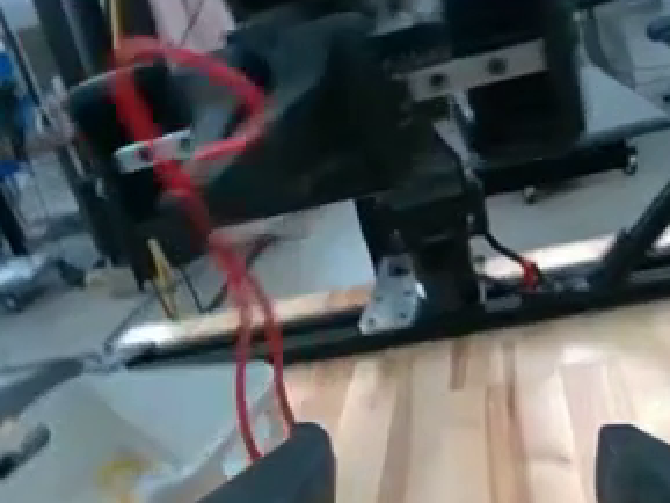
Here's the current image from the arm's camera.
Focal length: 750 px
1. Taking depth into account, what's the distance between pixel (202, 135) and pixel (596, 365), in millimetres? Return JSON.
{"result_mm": 418}
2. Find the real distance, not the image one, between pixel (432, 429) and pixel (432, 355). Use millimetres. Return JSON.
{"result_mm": 118}
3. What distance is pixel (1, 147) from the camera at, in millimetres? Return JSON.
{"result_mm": 4836}
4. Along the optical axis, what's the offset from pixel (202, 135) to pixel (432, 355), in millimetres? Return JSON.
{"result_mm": 410}
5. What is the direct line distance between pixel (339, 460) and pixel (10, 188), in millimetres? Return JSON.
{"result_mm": 5356}
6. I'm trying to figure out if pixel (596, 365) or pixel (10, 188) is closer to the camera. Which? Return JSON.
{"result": "pixel (596, 365)"}
